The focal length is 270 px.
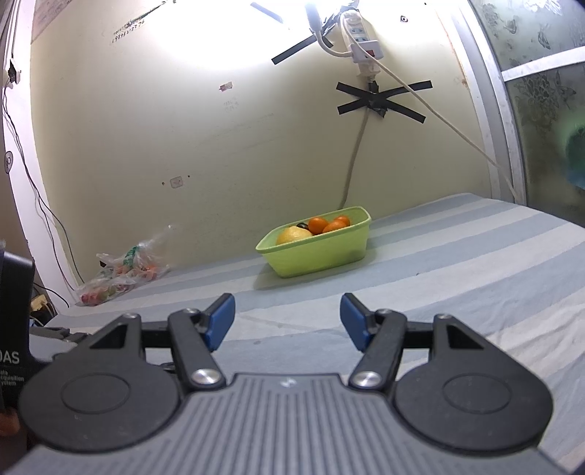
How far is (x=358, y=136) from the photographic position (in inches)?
21.97

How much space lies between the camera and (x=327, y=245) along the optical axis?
37.1 centimetres

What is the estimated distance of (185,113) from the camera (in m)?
0.589

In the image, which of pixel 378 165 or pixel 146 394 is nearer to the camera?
pixel 146 394

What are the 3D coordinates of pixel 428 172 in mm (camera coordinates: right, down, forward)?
(326, -148, 558)

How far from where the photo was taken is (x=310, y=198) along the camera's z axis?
61.2cm

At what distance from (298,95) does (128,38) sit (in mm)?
562

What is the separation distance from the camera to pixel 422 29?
1.491ft

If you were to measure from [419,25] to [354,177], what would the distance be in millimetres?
437

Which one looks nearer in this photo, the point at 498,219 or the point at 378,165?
the point at 498,219

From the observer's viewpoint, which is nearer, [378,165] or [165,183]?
[378,165]

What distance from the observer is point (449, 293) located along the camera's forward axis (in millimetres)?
226

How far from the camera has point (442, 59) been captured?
1.544 ft

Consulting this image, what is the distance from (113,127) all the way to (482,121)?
0.975 metres

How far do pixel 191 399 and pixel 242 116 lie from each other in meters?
0.620

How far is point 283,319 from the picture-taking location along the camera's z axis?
0.957 feet

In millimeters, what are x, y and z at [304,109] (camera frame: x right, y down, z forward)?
(37, -282, 558)
